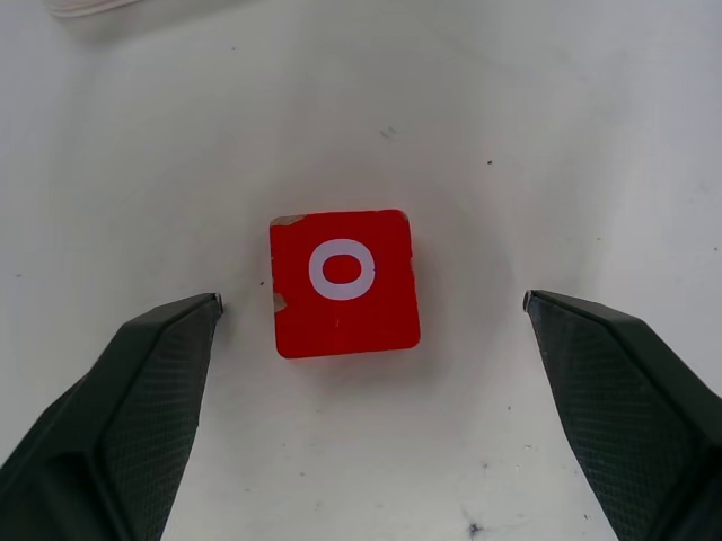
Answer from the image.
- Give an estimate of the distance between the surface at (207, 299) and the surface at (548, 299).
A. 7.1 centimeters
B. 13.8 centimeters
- A.
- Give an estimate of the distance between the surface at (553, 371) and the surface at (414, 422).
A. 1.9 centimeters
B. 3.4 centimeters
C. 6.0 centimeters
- B.
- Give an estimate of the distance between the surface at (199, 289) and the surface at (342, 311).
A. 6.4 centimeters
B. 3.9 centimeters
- B.
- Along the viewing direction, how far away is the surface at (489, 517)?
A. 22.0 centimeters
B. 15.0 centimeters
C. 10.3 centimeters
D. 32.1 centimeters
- C.
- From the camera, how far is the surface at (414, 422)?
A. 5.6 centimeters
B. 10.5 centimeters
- B.
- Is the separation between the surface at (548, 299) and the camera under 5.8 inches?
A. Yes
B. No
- A.
